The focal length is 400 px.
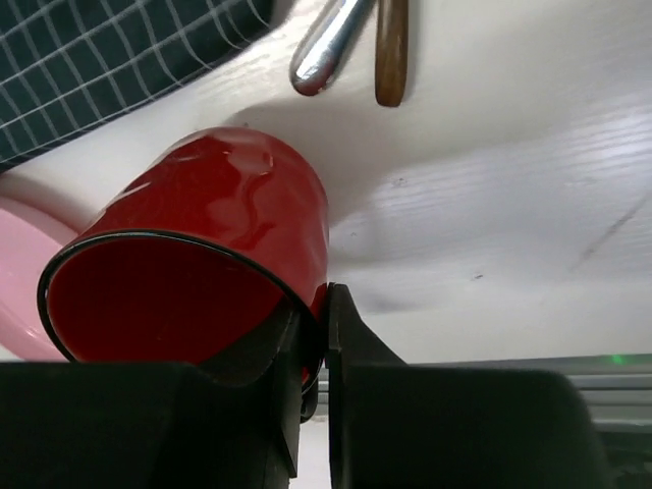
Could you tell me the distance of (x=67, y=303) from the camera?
128 mm

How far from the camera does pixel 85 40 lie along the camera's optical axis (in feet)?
0.574

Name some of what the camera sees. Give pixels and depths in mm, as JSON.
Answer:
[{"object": "tilted red mug", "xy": [225, 204], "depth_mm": 113}]

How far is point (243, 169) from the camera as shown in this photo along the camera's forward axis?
0.428 ft

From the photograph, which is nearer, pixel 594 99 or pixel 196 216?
pixel 196 216

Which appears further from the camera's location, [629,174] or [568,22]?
[629,174]

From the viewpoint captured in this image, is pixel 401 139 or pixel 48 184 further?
pixel 48 184

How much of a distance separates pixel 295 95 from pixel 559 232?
12.7 centimetres

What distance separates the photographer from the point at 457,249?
19.0 cm

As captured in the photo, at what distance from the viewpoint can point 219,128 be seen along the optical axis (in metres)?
0.159

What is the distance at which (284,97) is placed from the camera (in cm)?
17.1

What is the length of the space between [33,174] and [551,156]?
11.38 inches

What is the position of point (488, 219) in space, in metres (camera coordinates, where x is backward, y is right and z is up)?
(-0.176, 0.068, 0.010)

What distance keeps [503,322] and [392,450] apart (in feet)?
0.649

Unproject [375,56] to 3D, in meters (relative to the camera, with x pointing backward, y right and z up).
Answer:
(-0.146, 0.015, 0.068)

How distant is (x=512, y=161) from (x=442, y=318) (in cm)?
9.5

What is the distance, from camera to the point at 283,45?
0.521 ft

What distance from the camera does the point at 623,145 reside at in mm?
144
